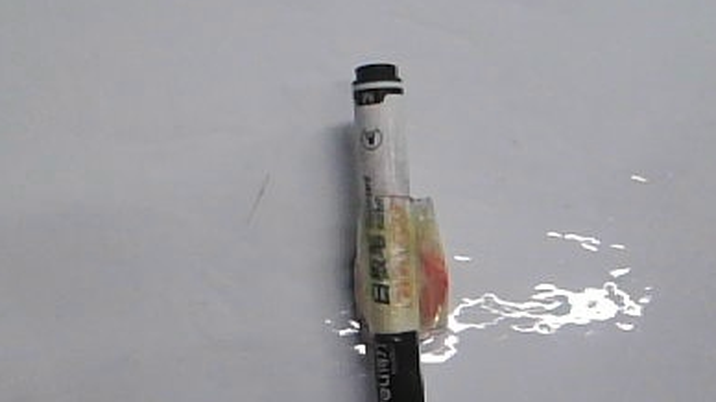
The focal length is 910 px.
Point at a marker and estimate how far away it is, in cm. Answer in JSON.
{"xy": [377, 91], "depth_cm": 26.4}
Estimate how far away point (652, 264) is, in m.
0.307
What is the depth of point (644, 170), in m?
0.307
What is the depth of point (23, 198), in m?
0.284
